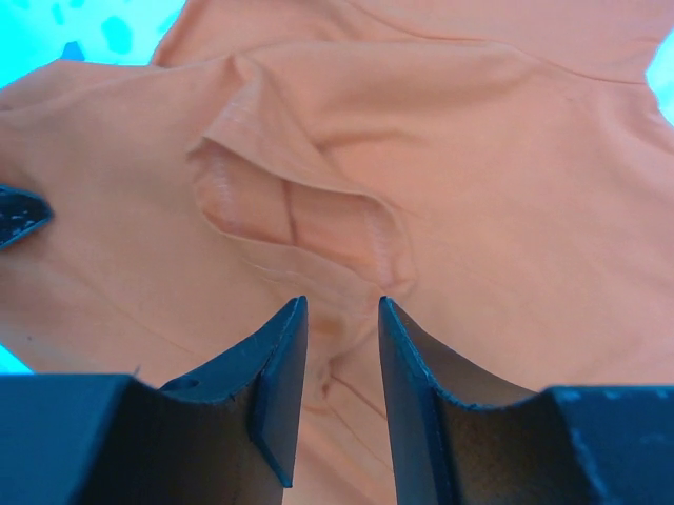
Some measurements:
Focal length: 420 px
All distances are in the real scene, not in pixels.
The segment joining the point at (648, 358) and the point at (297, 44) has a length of 9.8 inches.
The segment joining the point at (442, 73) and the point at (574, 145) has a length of 3.1 inches.
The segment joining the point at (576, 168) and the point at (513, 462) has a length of 8.5 inches.
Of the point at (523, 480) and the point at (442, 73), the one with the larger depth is the point at (442, 73).
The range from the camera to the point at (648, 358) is 8.7 inches.
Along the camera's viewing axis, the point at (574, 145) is 8.5 inches out.
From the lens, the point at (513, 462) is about 1.6 inches away.
